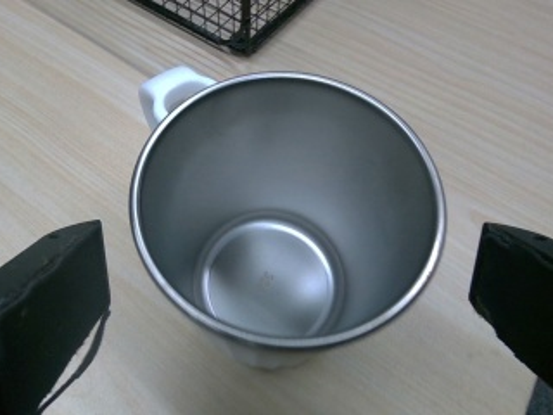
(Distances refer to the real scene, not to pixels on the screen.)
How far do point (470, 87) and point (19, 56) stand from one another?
0.321 metres

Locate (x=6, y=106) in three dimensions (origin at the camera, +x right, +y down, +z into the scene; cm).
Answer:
(-17.8, -6.7, 23.6)

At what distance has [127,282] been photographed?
0.190 metres

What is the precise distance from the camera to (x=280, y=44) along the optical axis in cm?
27.9

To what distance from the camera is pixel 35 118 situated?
23.3 centimetres

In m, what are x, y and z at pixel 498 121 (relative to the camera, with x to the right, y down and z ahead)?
(0.148, -0.057, 0.258)

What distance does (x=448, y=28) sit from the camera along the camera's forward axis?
0.981ft

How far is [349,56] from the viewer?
27.8cm

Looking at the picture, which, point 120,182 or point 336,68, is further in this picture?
point 336,68

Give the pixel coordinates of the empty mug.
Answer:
(287, 215)

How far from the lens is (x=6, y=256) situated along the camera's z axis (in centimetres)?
19.1

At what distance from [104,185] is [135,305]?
7.5 centimetres

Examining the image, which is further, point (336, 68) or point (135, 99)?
point (336, 68)

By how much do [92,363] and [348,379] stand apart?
0.396 ft

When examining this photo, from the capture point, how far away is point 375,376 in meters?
0.180

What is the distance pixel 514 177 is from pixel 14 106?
321 mm

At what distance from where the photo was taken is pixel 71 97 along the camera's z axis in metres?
0.242

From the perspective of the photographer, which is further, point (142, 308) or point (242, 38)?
point (242, 38)
